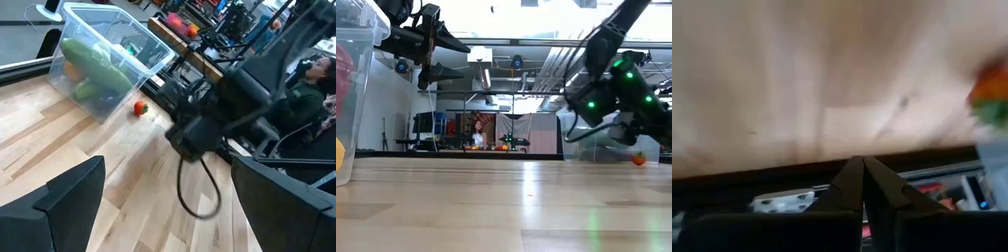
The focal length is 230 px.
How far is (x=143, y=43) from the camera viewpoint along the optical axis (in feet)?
1.908

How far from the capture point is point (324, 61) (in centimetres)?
195.9

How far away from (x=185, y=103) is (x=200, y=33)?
1.812 m

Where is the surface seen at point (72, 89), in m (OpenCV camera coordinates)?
(-0.184, -0.071, 0.422)

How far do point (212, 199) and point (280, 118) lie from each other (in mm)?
1770

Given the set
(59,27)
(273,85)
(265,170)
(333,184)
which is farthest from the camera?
(59,27)

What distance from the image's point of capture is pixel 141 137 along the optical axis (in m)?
0.503

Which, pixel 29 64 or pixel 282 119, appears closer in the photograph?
pixel 29 64

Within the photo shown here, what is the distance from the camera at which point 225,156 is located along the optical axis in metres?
0.683

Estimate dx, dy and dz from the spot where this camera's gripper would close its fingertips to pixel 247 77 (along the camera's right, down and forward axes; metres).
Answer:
(0.107, -0.087, 0.210)

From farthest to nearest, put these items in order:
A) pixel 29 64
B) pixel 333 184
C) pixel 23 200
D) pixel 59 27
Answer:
pixel 59 27 > pixel 333 184 > pixel 29 64 > pixel 23 200

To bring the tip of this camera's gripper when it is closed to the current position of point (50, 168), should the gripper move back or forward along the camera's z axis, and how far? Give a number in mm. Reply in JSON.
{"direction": "forward", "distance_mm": 199}

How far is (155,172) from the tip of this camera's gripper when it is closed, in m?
0.349

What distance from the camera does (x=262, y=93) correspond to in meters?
0.316

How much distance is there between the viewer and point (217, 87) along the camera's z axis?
1.134 feet

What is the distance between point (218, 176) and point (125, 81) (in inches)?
14.05

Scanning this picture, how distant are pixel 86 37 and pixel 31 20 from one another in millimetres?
2473

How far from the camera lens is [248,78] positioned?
1.047ft

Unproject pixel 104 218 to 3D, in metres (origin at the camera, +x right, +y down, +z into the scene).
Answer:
(-0.089, 0.129, 0.311)

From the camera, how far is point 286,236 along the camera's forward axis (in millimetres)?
73

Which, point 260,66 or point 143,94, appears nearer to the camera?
point 260,66

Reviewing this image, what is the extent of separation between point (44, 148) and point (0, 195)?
0.093m

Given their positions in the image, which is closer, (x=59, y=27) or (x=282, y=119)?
(x=282, y=119)

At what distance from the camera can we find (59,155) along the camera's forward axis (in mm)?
333

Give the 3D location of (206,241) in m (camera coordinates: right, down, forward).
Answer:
(0.069, 0.207, 0.407)

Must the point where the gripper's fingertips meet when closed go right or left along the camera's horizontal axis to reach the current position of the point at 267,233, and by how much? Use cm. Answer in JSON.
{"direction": "right", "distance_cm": 3.4}

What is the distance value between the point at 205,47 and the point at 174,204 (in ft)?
5.107
